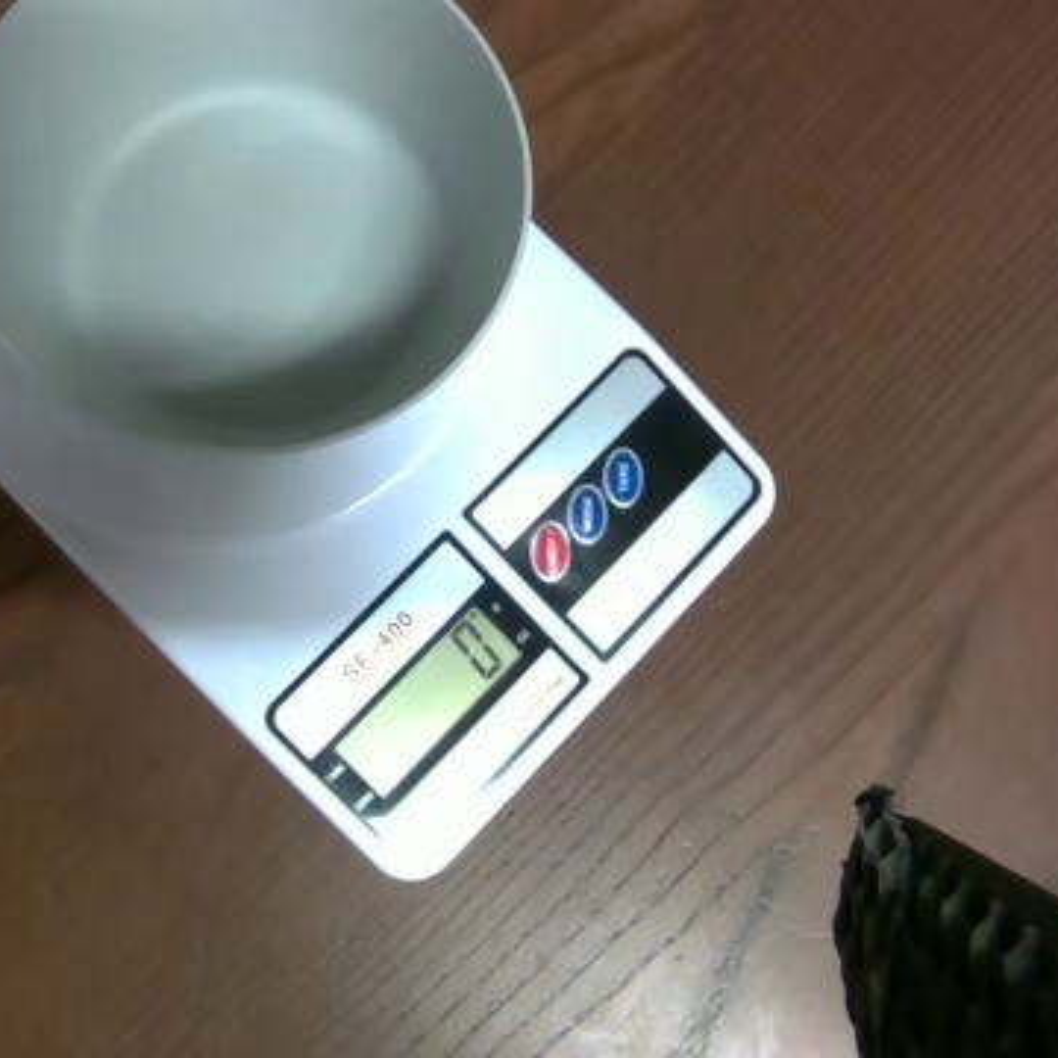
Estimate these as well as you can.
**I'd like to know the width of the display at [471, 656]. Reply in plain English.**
To grasp the display at [471, 656], the gripper must open about 1.8 centimeters.

